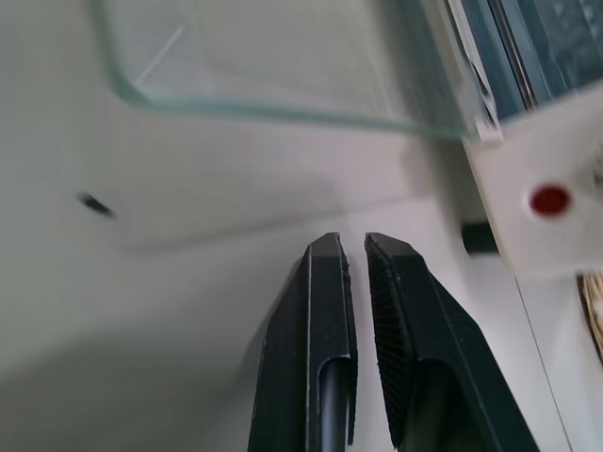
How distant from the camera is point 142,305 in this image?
73 millimetres

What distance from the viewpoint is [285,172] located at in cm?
10.8

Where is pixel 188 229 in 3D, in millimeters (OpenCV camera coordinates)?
(-24, 1, 82)

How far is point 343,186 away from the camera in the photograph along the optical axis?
12.7 centimetres

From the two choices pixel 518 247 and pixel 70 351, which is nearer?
pixel 70 351

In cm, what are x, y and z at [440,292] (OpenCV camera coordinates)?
(2.7, 1.2, 6.9)

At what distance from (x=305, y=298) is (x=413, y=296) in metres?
0.02

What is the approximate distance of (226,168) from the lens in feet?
0.31

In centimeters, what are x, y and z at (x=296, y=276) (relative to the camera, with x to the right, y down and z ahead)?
(0.0, 1.0, 7.6)

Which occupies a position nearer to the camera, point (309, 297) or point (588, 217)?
point (309, 297)

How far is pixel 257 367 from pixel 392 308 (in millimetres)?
34

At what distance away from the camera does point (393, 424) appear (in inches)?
2.69

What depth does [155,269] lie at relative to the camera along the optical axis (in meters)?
0.08

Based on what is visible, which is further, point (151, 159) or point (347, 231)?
point (347, 231)

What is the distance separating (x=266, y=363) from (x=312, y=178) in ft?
0.22

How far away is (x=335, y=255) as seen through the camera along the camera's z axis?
7.8 centimetres

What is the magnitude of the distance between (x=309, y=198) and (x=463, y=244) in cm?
10.8

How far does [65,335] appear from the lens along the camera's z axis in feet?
0.21

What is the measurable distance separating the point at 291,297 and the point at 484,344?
0.113 ft

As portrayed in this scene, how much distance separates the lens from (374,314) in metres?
0.08
